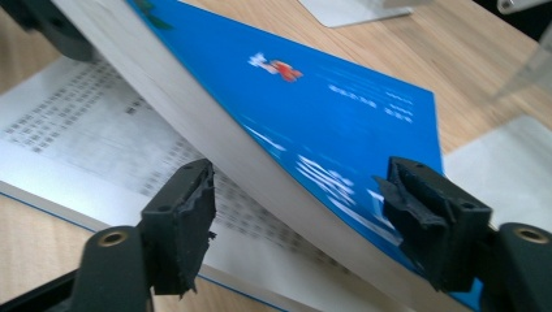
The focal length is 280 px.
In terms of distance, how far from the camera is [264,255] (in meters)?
0.149

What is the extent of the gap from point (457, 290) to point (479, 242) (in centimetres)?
1.4

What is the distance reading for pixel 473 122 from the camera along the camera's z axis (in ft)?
0.788

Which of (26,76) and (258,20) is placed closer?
(26,76)

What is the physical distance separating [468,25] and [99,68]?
0.404m

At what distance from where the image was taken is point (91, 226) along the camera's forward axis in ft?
0.468

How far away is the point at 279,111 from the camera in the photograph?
141mm

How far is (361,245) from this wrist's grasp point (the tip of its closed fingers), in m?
0.038

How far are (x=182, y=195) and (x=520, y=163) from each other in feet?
0.860

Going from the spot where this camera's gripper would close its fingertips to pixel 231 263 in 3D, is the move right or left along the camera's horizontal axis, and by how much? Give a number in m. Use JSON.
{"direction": "left", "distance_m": 0.031}

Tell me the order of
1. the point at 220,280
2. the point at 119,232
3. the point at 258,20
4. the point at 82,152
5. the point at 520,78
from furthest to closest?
the point at 258,20, the point at 520,78, the point at 82,152, the point at 220,280, the point at 119,232

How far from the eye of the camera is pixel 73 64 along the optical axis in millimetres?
203

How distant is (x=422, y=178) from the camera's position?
0.079m

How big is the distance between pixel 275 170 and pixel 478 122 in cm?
23.6

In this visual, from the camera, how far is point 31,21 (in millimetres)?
142

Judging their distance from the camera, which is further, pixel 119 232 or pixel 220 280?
pixel 220 280

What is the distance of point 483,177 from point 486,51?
7.60 inches

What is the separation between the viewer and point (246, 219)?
0.521ft

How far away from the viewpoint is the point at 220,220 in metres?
0.156

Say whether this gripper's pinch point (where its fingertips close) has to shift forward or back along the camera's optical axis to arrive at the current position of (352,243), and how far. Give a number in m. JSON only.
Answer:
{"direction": "back", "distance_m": 0.027}

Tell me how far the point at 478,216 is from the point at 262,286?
10.6 cm

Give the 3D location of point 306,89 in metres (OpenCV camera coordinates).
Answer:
(0.018, -0.040, 0.169)

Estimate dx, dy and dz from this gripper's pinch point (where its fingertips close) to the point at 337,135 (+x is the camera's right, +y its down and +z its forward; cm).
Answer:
(2.0, -1.6, 2.1)

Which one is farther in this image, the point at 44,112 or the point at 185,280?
the point at 44,112

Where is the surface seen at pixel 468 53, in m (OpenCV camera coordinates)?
(0.209, -0.111, 0.305)

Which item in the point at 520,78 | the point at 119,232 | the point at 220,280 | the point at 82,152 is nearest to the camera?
the point at 119,232

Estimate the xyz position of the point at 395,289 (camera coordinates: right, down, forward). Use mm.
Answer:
(37, 41, 86)
